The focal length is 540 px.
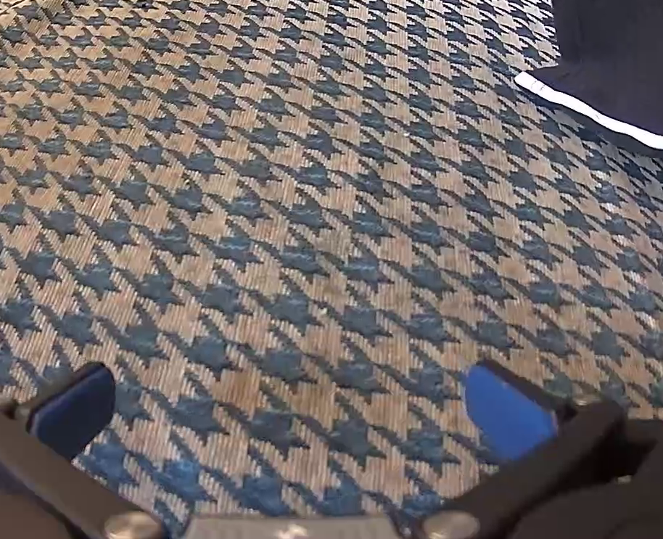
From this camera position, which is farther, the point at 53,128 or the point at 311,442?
the point at 53,128

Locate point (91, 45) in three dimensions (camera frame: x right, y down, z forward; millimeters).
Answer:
(-134, -126, 265)

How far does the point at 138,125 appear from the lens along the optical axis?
0.231m

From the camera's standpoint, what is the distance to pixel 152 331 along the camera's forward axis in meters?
0.173

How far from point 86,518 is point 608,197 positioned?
25.2cm

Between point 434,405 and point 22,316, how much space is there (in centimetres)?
14.4

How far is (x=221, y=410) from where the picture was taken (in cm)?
16.0

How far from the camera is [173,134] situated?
0.231 metres

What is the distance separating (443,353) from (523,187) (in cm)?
9.7

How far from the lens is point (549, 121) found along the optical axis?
263 mm

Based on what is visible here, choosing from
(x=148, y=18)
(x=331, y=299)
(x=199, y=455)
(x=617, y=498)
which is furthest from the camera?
(x=148, y=18)

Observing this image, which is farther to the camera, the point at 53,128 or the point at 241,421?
the point at 53,128

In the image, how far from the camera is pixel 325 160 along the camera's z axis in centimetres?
22.9

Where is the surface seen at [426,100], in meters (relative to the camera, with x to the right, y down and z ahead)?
(0.049, -0.084, 0.261)

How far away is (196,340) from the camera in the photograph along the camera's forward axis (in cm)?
17.4

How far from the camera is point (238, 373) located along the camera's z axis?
0.552 ft

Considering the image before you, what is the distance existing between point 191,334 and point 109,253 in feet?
0.154

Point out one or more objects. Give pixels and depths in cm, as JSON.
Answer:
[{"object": "mat", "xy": [278, 146], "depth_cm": 23.3}]
